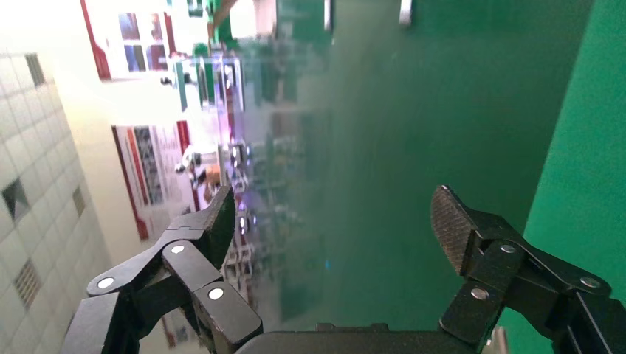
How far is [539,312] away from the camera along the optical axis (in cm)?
10.1

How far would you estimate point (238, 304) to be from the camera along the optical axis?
85mm
